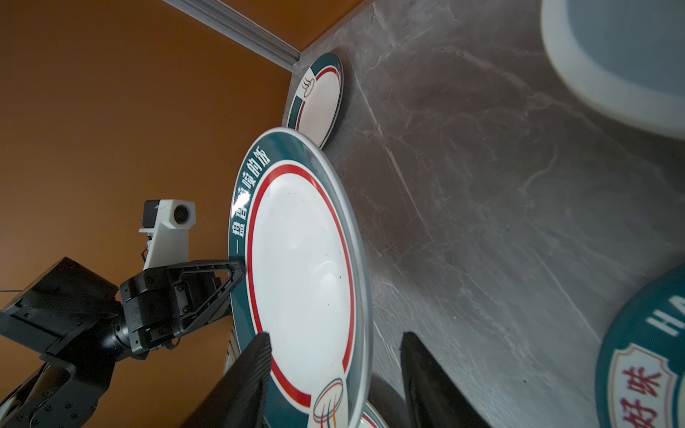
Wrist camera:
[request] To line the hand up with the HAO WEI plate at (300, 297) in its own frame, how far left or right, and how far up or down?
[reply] left 0.9 inches, down 1.8 inches
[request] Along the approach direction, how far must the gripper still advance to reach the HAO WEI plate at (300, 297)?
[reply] approximately 2.6 inches
